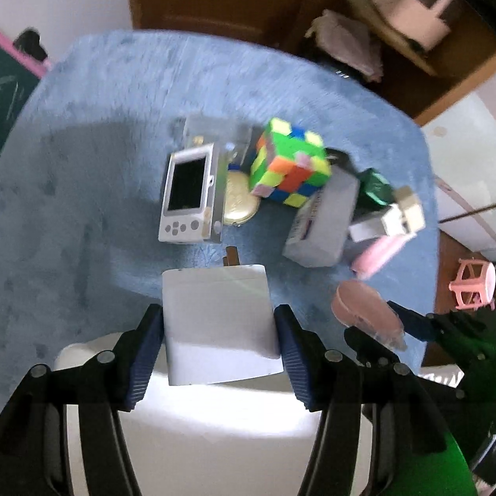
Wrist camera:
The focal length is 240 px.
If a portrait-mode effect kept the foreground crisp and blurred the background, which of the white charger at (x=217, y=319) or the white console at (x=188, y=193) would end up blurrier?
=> the white console
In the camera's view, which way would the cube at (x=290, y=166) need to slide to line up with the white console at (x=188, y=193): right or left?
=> left
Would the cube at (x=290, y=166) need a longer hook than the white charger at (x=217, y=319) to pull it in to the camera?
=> yes
